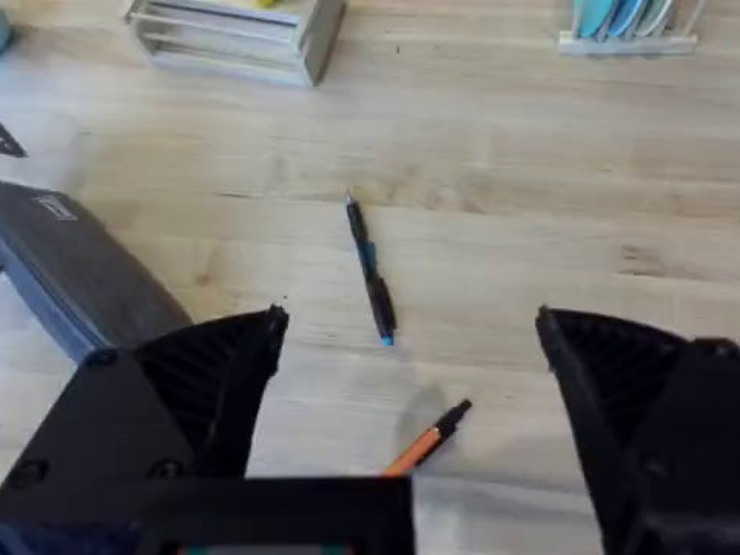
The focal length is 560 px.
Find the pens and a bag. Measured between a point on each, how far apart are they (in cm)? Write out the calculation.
Pens: pixel (367, 278), depth ≈ 49.7 cm
Bag: pixel (76, 270), depth ≈ 45.3 cm
Gap in the image plane ≈ 23.1 cm
Depth gap = 49.7 − 45.3 = 4.4 cm
Distance = √(gap in the image plane² + depth gap²) = √(23.1² + 4.4²) = 23.5 cm
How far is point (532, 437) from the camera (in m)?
0.45
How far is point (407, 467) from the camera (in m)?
0.45
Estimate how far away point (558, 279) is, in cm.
48.8
